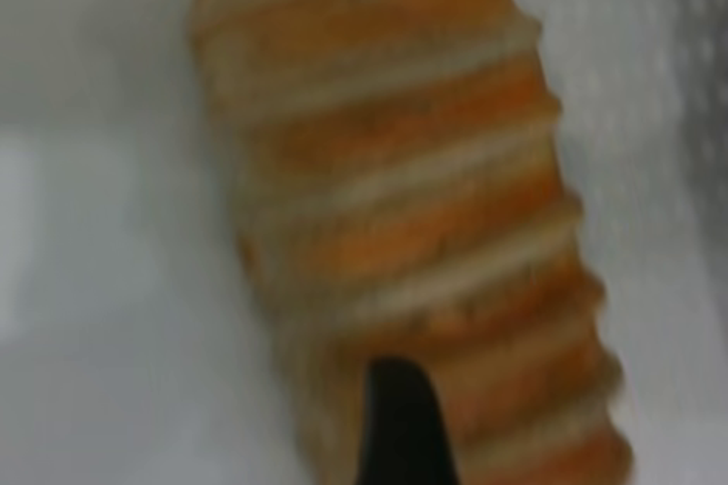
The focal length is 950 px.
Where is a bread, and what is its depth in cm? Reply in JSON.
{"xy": [384, 112], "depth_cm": 16.1}
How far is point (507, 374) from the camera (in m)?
0.165
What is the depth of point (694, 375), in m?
0.224
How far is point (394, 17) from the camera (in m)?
0.163
